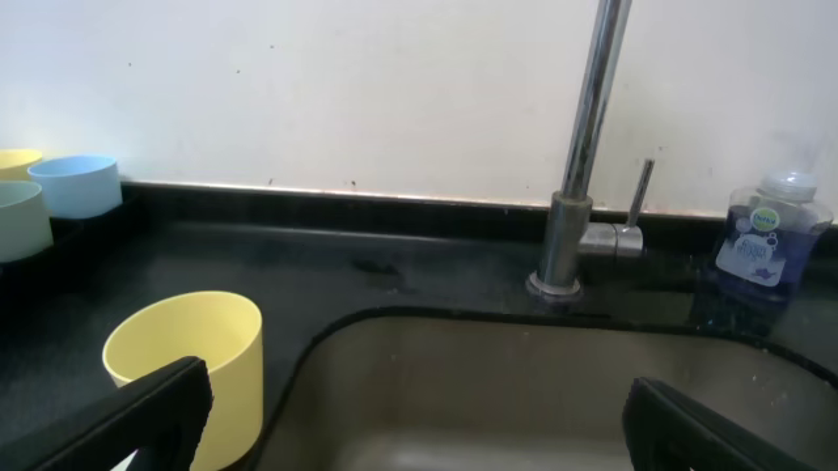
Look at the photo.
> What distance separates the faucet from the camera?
roughly 396 mm
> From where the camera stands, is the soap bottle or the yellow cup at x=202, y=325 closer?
the yellow cup
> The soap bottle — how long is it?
roughly 131 mm
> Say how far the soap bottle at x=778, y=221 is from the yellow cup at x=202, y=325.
roughly 511 mm
